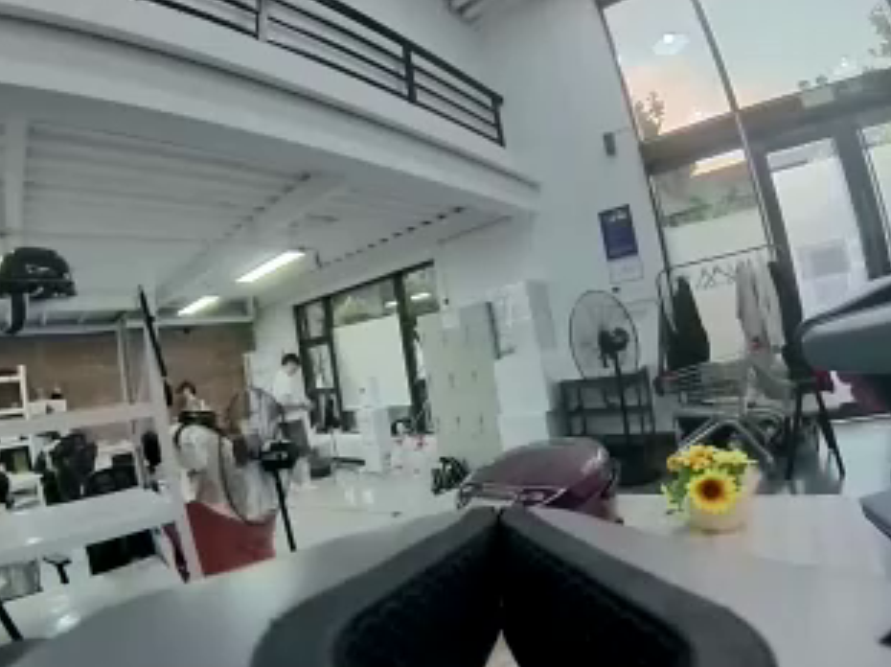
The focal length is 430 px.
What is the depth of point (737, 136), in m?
3.437
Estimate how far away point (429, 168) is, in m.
2.985
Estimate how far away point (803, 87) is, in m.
3.120
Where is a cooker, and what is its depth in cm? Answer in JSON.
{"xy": [541, 481], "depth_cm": 73.0}
